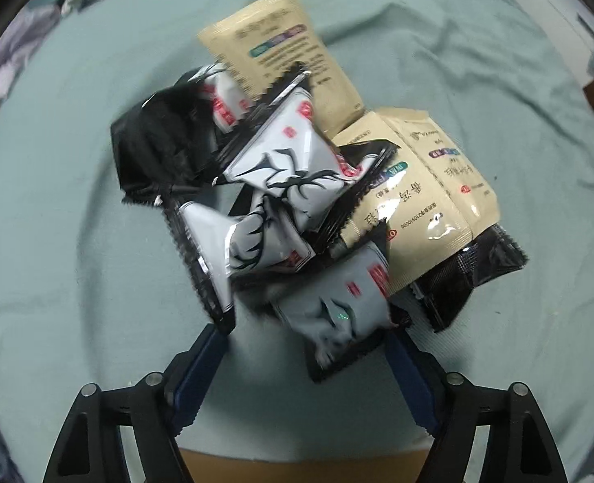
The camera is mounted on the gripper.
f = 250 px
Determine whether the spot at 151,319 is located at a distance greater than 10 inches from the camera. Nope
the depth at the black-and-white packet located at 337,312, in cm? Roughly 8.2 centimetres
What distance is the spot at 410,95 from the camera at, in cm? Roughly 11.7 centimetres
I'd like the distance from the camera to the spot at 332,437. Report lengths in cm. Roughly 9.9 centimetres
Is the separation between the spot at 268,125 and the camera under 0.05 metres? Nope
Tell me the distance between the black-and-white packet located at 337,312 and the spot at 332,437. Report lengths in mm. Roughly 77 millimetres
